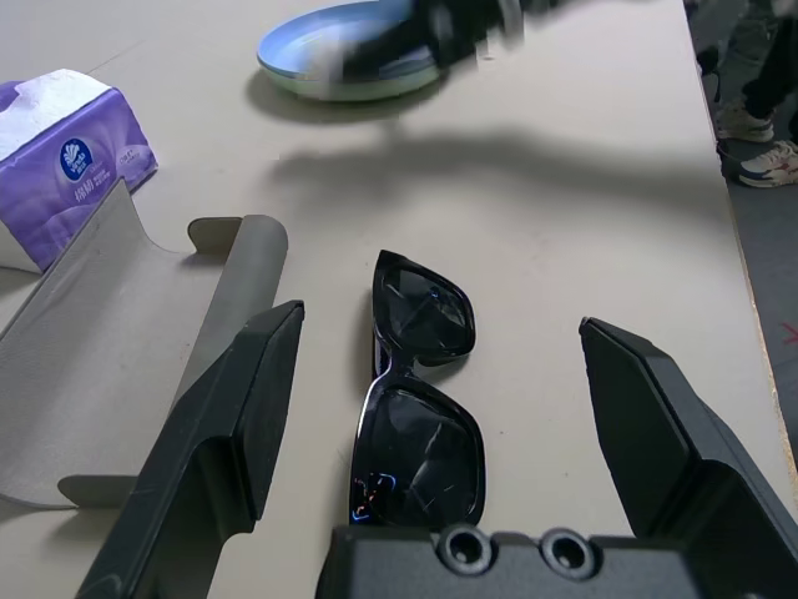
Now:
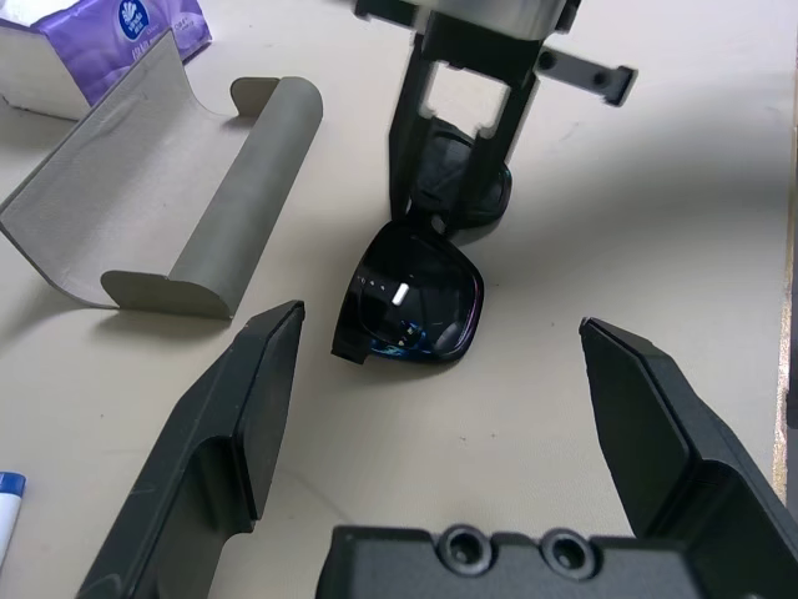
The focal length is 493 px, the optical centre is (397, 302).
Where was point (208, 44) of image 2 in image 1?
[155, 171]
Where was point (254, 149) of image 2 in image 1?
[227, 302]
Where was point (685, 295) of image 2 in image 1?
hidden
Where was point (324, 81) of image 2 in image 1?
[283, 212]
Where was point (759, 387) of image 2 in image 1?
hidden
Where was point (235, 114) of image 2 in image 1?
[192, 251]
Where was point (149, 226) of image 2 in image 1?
[107, 394]
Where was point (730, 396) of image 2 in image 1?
hidden
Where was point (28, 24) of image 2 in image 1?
out of view
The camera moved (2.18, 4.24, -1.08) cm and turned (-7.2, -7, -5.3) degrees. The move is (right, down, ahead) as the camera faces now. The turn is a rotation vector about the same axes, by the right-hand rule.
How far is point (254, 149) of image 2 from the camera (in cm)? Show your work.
In image 1: (227, 302)
Lens distortion: small
Corrected for the turn = (227, 302) rotated by (7.2, 7, 5.3) degrees = (294, 228)
Shift in y = 228 - 149 = 79 px
Pixels from centre = 228 - 302 = -74 px
Depth = (focal length × move down - pixels from centre × move ahead) / shift = (493 × 4.24 - (-74) × (-1.08)) / 79 = (2090.32 - 79.92) / 79 = 2010.4 / 79 = 25.4 cm
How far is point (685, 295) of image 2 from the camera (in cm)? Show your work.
In image 1: hidden, so can't triangulate
Estimated depth ≈ 21.1 cm
